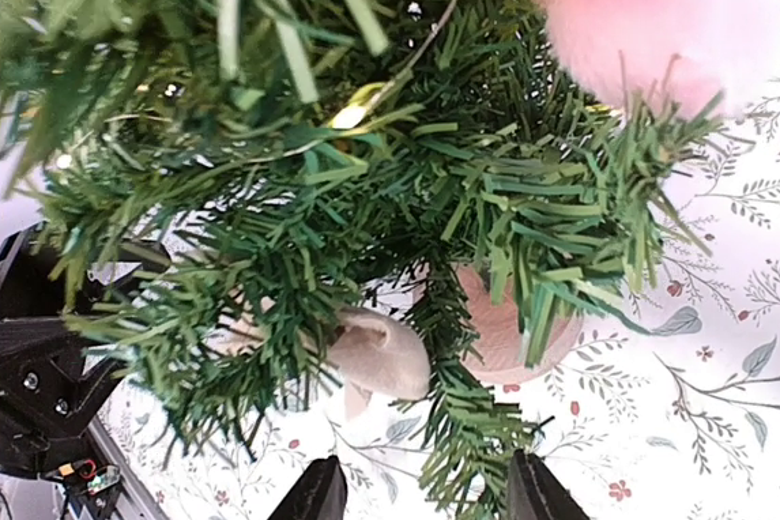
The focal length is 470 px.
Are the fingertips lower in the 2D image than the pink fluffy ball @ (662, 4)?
Yes.
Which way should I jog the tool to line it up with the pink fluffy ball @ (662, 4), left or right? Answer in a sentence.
To center on the pink fluffy ball @ (662, 4), the arm must translate right.
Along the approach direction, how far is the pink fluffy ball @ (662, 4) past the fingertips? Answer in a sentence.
The forward offset of the pink fluffy ball @ (662, 4) from the gripper's fingertips along the approach axis is 1.6cm.
